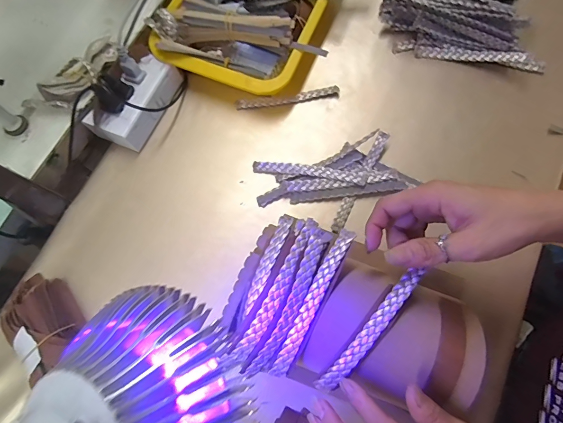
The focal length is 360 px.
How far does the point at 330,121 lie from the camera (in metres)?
0.457

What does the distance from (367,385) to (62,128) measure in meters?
0.445

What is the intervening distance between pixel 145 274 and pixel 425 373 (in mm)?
311

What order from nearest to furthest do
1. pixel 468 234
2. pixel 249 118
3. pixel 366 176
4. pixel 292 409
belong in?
pixel 468 234, pixel 292 409, pixel 366 176, pixel 249 118

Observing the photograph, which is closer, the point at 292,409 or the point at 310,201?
the point at 292,409

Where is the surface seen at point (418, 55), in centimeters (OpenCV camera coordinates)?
(18.2, -20.7, 47.3)

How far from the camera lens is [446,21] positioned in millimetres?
445

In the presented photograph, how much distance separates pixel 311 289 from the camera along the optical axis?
286 millimetres

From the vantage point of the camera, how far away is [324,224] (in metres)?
0.416

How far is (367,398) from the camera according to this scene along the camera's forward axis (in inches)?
10.17

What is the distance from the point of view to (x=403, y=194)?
27.8cm

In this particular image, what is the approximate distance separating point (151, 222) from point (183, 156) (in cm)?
9.3

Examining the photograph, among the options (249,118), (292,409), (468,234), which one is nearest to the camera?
(468,234)

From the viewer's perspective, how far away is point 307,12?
0.470 meters

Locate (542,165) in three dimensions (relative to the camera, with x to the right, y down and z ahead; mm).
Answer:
(305, -53, 417)

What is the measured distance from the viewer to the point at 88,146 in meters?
0.468

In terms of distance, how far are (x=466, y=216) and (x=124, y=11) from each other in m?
0.504

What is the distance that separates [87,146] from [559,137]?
0.587 metres

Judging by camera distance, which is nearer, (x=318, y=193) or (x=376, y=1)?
(x=318, y=193)

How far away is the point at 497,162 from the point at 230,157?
327mm

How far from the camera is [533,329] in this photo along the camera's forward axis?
0.372 meters

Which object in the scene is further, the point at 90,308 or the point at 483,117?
the point at 483,117

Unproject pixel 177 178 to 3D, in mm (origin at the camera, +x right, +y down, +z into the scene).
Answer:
(-133, -42, 455)
